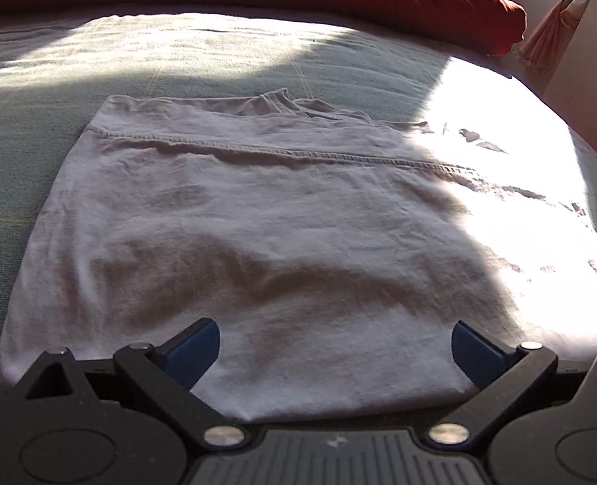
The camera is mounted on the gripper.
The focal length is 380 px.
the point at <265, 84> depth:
15.0 inches
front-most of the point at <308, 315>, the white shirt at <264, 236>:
The point at <308, 315>
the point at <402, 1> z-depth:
26.6 inches
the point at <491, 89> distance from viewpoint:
22.9 inches
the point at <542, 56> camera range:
60.4 inches
